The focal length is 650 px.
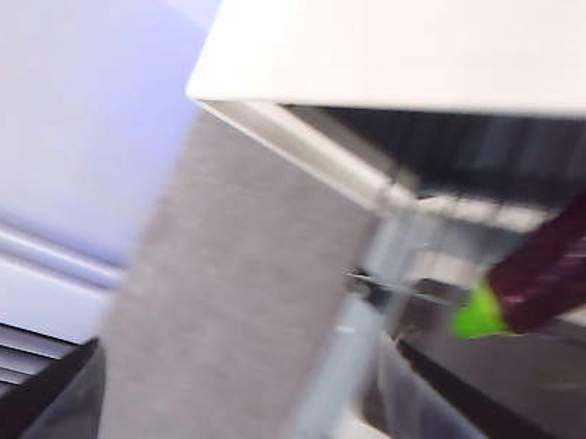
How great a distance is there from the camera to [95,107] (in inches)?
48.47

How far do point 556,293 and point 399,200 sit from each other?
0.126m

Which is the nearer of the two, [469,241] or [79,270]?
[469,241]

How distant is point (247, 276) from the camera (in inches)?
20.53

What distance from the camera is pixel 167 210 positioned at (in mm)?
638

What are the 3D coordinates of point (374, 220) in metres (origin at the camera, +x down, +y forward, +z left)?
(0.001, 0.450, -0.056)

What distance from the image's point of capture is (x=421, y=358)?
122mm

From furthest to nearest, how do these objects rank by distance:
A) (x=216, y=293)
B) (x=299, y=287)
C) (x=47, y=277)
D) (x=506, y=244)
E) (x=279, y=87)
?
(x=47, y=277)
(x=216, y=293)
(x=299, y=287)
(x=506, y=244)
(x=279, y=87)

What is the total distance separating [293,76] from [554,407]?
21.9 centimetres

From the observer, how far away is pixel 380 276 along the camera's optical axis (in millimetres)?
431

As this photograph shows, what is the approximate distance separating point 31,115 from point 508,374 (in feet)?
3.398

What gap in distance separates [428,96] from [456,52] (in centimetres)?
1.3

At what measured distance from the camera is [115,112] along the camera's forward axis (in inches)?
49.56

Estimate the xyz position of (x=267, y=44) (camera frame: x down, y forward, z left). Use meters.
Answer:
(-0.065, 0.243, 0.009)

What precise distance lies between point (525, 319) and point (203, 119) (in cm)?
44.9

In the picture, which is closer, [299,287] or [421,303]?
[421,303]

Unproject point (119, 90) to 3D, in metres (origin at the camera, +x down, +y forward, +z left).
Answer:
(-0.251, 1.255, 0.337)

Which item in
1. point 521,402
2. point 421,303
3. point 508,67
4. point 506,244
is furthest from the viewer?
point 421,303

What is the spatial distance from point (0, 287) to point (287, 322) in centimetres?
90.7

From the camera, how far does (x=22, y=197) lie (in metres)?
1.182

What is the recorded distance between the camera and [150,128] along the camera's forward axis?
51.70 inches

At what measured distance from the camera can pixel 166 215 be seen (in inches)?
25.13

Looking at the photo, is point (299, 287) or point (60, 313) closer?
point (299, 287)
